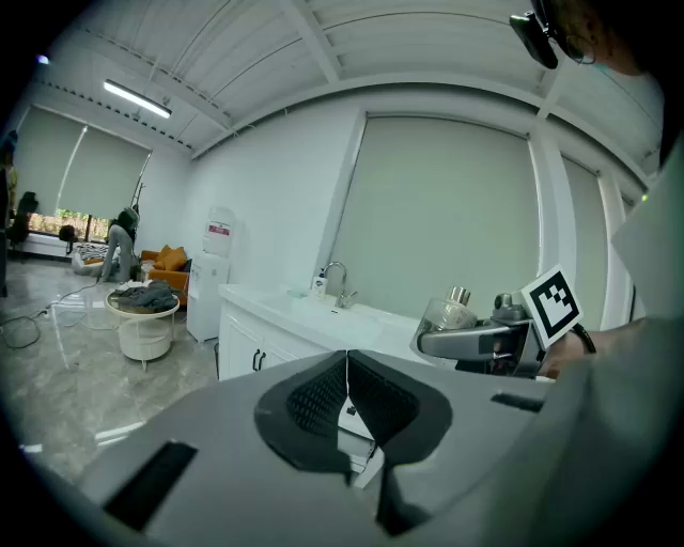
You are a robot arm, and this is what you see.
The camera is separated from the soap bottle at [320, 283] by 995mm.
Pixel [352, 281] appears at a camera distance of 1169mm.
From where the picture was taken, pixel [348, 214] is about 1226mm away.
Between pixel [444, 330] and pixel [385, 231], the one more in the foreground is pixel [444, 330].
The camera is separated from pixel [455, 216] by 958mm.
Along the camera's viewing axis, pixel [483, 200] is 888mm out.
